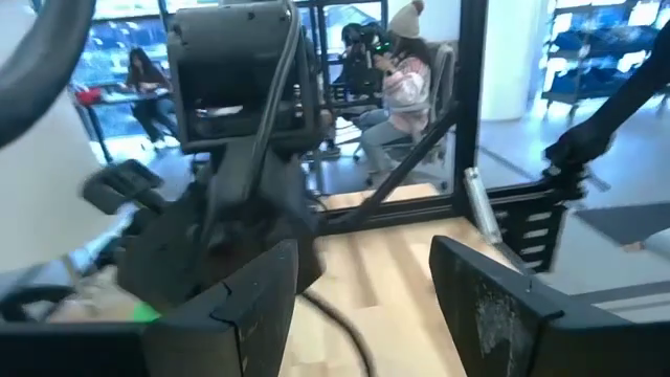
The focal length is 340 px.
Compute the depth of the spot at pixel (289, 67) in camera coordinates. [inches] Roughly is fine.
Estimated at 7 in.
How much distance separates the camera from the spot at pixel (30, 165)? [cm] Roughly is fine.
Depth: 34 cm.
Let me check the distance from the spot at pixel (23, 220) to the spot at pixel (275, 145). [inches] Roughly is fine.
13 in or so.
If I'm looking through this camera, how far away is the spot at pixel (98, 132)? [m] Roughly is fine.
Estimated at 3.68 m.
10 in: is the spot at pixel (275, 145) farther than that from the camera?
no
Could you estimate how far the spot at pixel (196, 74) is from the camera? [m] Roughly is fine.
0.18 m or so.
